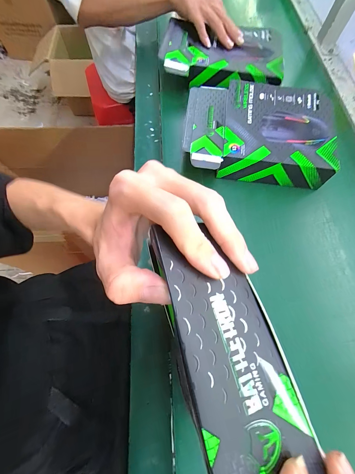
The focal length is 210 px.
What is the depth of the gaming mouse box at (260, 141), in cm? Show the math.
Endpoints: (184, 123), (337, 142)
True size ~ 27.1 cm
Apparent size = sqrt((337 - 184)**2 + (142 - 123)**2) = 154 px
Depth = focal length * true size / apparent size = 210 * 27.1 / 154 = 37.0 cm
